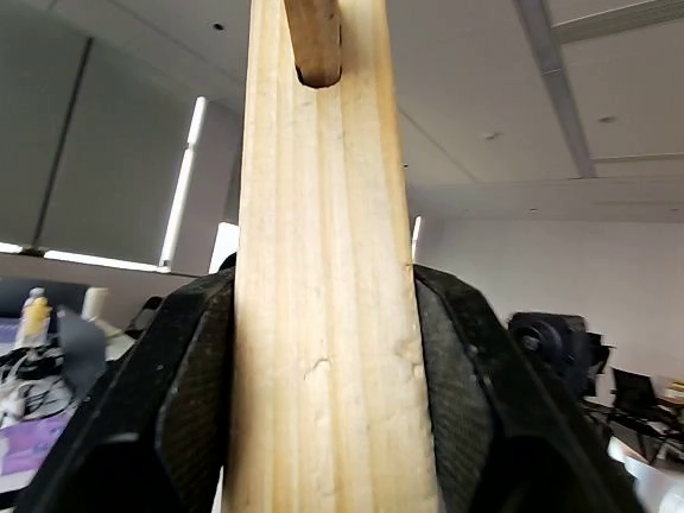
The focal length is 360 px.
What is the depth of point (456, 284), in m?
0.075
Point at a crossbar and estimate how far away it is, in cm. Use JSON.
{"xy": [314, 10], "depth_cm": 7.7}
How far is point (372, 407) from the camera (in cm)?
7.0
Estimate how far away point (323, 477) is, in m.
0.066
